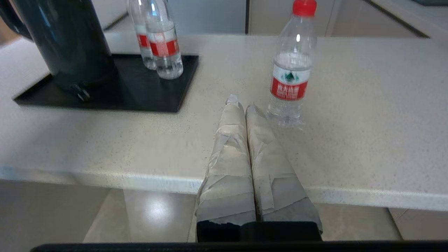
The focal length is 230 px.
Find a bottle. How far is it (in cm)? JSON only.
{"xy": [298, 39], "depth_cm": 32.3}
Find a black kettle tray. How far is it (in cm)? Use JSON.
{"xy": [140, 92], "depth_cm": 50.2}
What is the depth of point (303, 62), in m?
0.335
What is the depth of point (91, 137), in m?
0.403
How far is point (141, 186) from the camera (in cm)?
35.4
